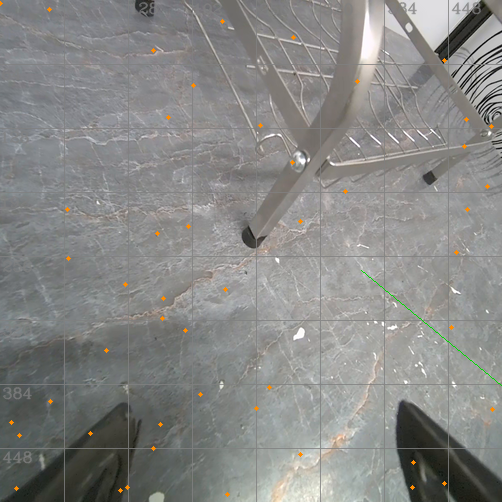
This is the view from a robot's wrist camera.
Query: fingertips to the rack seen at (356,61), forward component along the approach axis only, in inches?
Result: 2.7 in
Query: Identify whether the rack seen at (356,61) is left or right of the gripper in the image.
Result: right
